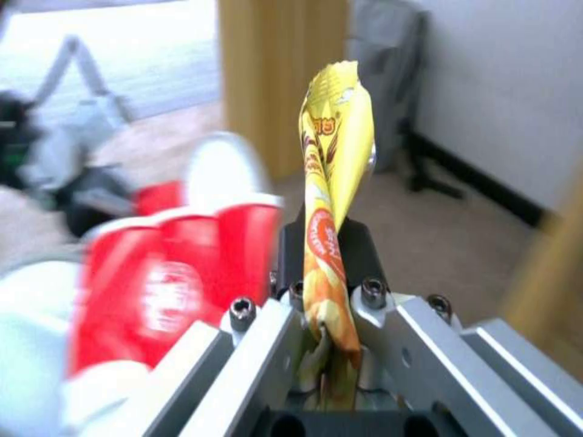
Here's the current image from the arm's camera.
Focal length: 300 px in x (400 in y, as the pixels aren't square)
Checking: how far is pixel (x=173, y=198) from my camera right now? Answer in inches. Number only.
9.3
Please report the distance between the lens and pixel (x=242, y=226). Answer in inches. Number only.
7.5
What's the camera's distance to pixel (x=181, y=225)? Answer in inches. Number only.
7.8
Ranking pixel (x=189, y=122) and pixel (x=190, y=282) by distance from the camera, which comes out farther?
pixel (x=189, y=122)
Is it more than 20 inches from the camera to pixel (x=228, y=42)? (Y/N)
Y
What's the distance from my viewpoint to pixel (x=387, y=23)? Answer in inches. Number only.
36.0
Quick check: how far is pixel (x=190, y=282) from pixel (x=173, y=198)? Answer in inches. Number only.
2.9
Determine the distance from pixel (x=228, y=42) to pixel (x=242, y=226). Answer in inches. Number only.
23.3
